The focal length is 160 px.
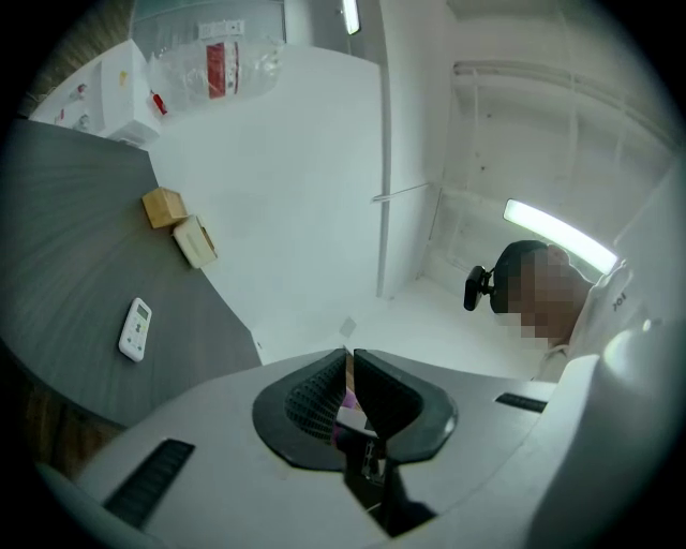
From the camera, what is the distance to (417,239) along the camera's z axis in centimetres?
193.0

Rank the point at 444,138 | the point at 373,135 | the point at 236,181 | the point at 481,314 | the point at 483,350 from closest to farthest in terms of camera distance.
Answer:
1. the point at 236,181
2. the point at 373,135
3. the point at 444,138
4. the point at 483,350
5. the point at 481,314

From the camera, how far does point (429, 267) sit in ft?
8.02

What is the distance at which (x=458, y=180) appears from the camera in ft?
5.07

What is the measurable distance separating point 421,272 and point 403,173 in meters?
1.77

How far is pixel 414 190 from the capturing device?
1415mm

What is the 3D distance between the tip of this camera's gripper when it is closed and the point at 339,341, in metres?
1.93

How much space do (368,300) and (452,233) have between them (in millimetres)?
1459

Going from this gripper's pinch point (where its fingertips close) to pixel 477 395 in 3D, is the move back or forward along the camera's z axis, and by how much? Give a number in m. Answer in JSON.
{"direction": "back", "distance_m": 0.065}

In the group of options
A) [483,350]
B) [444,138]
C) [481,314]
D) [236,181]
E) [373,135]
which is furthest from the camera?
[481,314]

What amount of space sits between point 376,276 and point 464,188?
1.51m

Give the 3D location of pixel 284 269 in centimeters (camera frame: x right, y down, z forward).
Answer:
(-40.1, -2.0, 102.7)

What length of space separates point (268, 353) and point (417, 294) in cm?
210.3

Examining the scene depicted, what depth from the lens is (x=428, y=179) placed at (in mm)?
1479

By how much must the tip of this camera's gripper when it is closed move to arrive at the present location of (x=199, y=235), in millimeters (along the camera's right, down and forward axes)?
(-594, -204, 404)

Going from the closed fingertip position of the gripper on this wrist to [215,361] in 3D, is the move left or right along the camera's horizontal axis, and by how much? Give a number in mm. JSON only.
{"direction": "left", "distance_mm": 432}

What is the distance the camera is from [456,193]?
1.64m

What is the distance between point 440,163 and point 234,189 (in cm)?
198.2

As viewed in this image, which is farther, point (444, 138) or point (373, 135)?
point (444, 138)

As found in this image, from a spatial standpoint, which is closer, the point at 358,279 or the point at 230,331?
the point at 230,331

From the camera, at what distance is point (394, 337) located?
1892 mm

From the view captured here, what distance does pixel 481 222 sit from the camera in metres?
1.55

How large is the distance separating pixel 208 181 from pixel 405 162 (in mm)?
1381

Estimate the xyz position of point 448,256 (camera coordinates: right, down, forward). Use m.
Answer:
(1.492, -0.230, 2.110)

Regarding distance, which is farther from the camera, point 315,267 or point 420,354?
point 420,354

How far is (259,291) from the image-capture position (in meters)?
0.98

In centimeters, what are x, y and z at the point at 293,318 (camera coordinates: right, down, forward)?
(-43.9, 39.0, 129.4)
